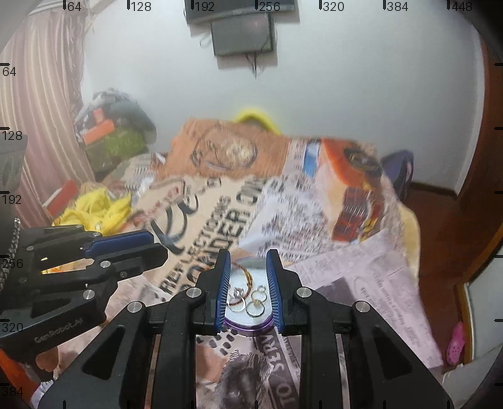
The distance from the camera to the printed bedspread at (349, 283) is 8.8 in.
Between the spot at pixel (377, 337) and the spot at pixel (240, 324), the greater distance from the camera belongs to the spot at pixel (240, 324).
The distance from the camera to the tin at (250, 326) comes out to 7.2 in.
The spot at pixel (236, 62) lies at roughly 41.7 in from the camera.
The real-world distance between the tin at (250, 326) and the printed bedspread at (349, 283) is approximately 5.7 in.
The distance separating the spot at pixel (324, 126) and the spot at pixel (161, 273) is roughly 53.3 in.
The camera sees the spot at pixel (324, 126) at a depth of 47.6 in.
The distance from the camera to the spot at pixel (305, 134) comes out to 50.8 in.
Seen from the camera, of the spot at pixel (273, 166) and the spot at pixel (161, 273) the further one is the spot at pixel (273, 166).
